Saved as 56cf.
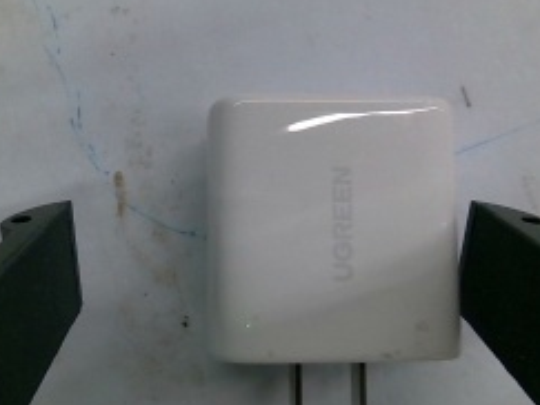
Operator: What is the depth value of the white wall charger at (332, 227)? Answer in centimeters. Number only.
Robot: 8.9
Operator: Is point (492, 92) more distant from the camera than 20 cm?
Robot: Nope
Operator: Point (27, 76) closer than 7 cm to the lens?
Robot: Nope
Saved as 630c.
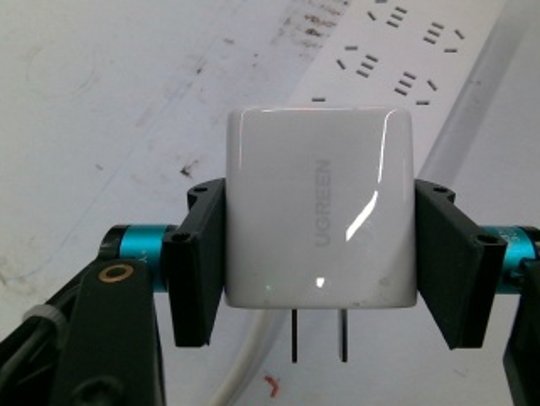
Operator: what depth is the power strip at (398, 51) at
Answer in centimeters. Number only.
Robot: 22.1
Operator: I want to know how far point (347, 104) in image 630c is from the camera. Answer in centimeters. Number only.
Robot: 21.3
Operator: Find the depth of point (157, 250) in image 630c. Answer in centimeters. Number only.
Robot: 7.8
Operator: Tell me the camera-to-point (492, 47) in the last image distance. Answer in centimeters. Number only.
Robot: 25.0
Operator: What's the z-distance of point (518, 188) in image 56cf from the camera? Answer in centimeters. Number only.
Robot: 12.3
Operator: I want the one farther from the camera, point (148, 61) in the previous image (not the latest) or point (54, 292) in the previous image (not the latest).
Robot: point (148, 61) in the previous image (not the latest)
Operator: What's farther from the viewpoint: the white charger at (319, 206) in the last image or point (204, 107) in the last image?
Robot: point (204, 107) in the last image
